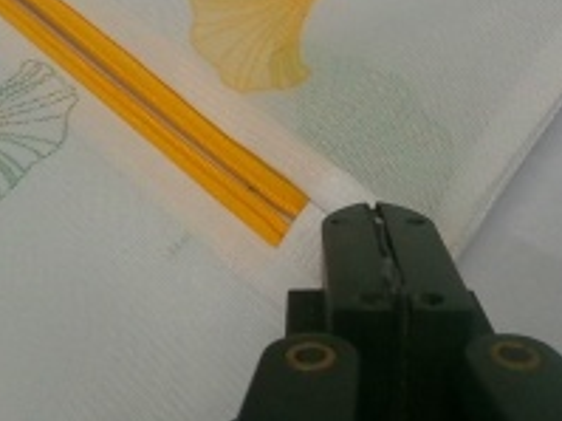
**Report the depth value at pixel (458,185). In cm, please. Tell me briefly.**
11.8 centimeters from the camera.

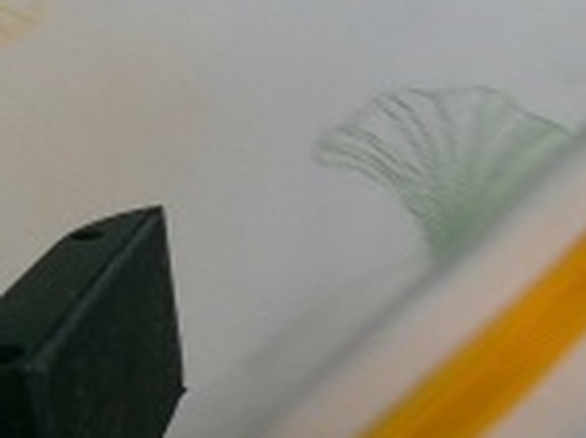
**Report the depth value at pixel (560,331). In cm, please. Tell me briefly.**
12.0 centimeters from the camera.

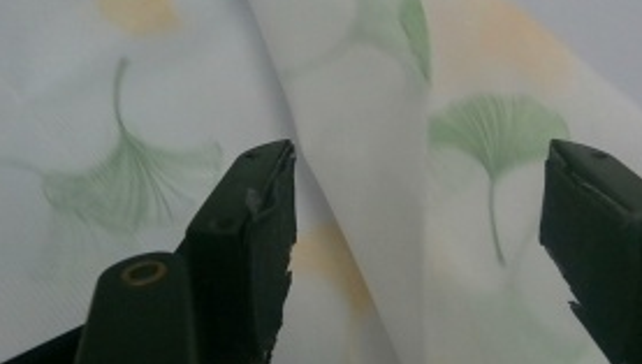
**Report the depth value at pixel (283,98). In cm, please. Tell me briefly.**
18.2 centimeters from the camera.

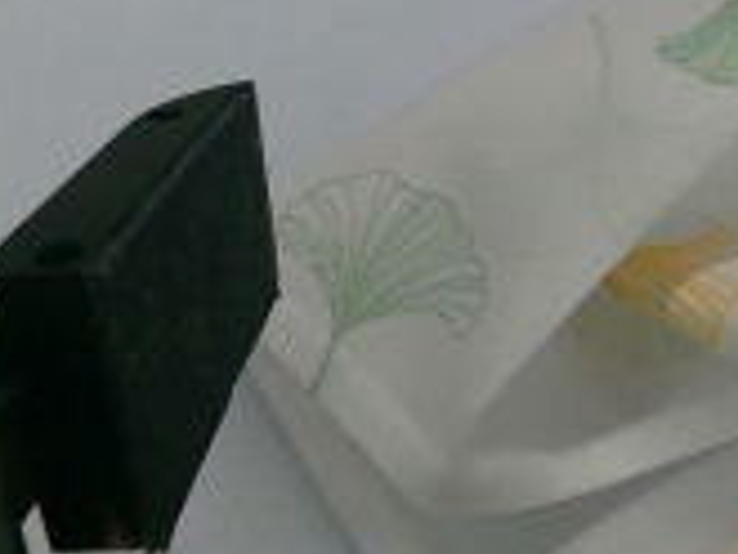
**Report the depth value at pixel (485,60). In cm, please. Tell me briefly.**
26.1 centimeters from the camera.

